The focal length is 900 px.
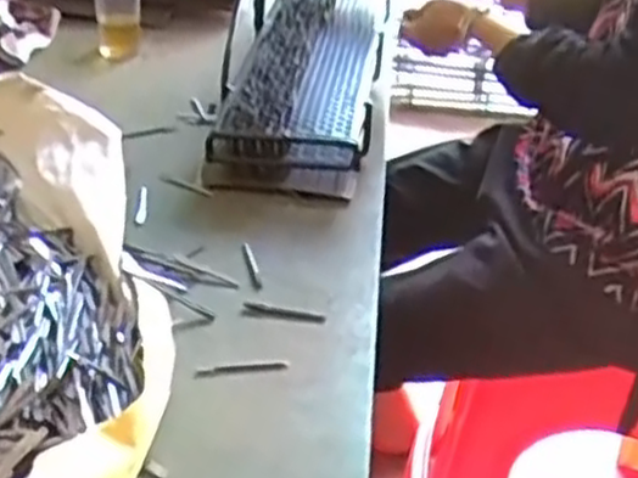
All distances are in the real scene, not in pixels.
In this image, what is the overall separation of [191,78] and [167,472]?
67.3 cm

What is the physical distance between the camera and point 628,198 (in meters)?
0.862

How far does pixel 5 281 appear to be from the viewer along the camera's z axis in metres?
0.731

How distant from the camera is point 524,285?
2.953 ft

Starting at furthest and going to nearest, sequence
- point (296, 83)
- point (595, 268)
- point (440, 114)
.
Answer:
point (440, 114)
point (296, 83)
point (595, 268)

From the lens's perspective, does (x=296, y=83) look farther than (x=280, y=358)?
Yes

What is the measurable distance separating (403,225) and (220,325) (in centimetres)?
48.7

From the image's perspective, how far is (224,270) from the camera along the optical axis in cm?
78.4

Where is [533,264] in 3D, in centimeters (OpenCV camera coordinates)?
(21.7, 2.6, 91.3)

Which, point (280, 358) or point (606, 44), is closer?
point (280, 358)

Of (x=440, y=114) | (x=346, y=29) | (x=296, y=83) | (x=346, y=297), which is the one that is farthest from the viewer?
(x=440, y=114)

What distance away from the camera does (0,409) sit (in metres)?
0.593

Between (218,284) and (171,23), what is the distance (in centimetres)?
67.9

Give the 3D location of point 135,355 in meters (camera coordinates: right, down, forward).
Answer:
(-0.124, 0.079, 0.611)

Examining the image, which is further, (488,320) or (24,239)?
(488,320)

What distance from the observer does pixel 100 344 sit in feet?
2.071

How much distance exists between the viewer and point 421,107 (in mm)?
2873

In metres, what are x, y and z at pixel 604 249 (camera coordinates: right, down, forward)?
(0.275, 0.010, 0.874)

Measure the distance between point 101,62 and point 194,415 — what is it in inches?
28.29

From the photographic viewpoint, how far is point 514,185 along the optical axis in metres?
1.056

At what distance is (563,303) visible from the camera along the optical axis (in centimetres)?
89.2

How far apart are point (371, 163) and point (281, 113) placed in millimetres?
142

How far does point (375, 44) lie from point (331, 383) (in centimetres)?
59.0
